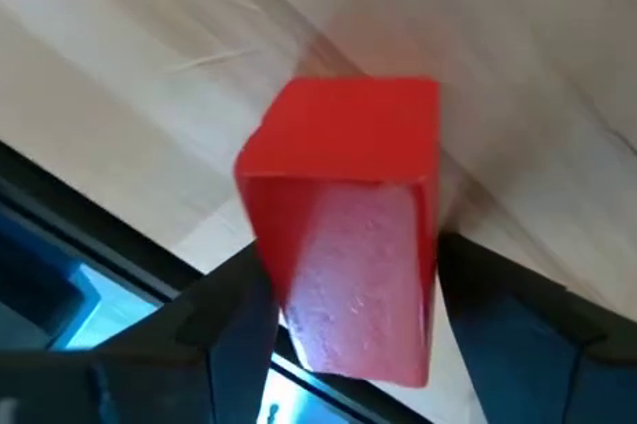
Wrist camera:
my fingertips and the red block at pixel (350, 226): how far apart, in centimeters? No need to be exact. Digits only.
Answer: 4
